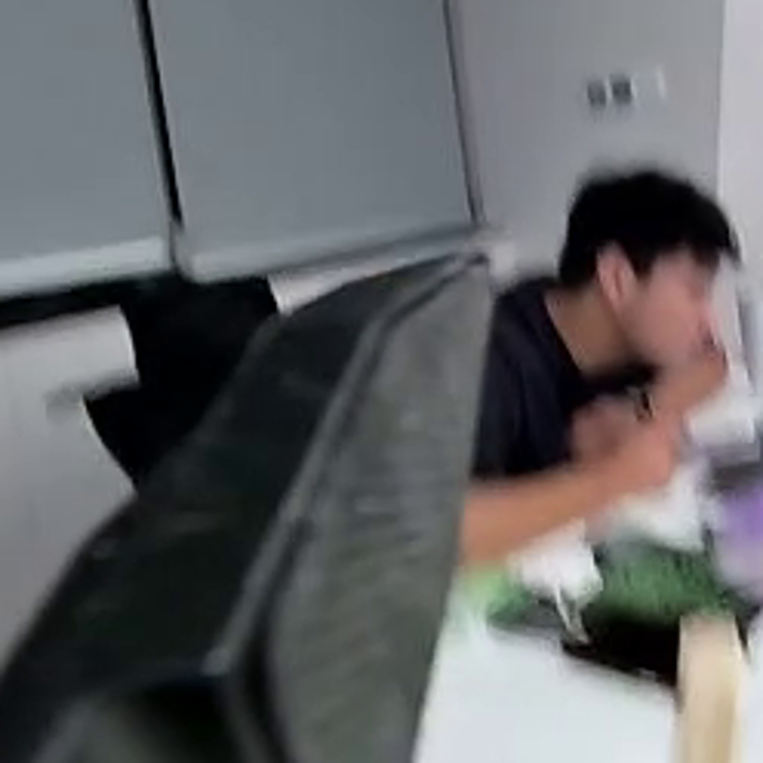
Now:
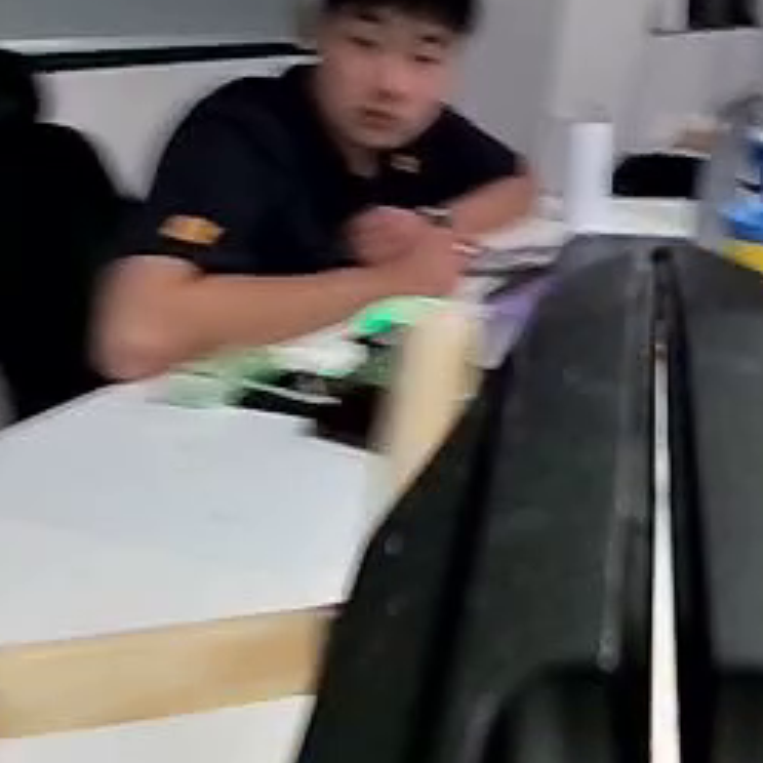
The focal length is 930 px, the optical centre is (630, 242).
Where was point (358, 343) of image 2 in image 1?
[591, 558]
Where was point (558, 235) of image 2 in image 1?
[755, 413]
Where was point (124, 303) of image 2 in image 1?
hidden
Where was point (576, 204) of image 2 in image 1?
out of view
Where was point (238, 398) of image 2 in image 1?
[489, 623]
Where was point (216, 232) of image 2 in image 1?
hidden
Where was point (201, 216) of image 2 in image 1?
hidden
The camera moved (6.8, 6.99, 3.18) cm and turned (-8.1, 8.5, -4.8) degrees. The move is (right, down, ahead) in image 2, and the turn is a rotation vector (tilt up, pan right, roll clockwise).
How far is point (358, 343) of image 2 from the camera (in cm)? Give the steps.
Same point in image 1: (591, 558)
Lens distortion: small
With the camera's turn undone = (591, 558) rotated by (8.1, -8.5, 4.8) degrees = (434, 412)
Disparity in x = 434 - 358 = 76 px
Pixels from centre = 434 - 630 = -196 px
Depth = (focal length * move right - pixels from centre * move ahead) / disparity = (930 * 6.8 - (-196) * 3.18) / 76 = (6324 - (-623.28)) / 76 = 6947.28 / 76 = 91.4 cm
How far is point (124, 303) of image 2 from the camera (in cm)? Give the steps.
Same point in image 1: hidden, so can't triangulate
Depth: about 86.9 cm
